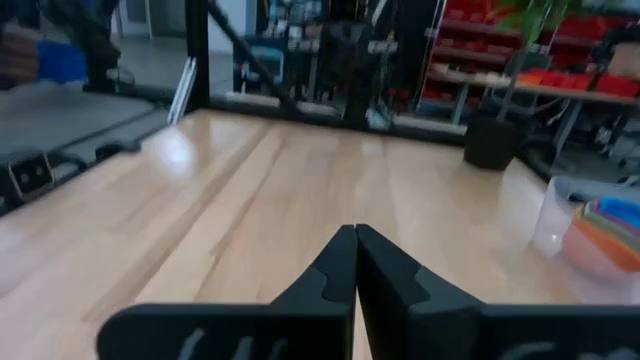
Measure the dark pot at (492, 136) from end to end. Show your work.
Physical size ≈ 9.1 cm
Endpoints: (485, 168), (496, 120)
Size in pixels = √((496 − 485)² + (168 − 120)²) = 49 px
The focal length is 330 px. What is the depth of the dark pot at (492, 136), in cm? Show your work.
Depth = focal length × physical size / size in pixels = 330 × 9.1 / 49 = 61.3 cm
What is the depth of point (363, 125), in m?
0.712
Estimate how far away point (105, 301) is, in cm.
25.3
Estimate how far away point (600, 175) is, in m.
2.945
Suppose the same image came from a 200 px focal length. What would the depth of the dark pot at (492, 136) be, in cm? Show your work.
Depth = focal length × physical size / size in pixels = 200 × 9.1 / 49 = 37.1 cm
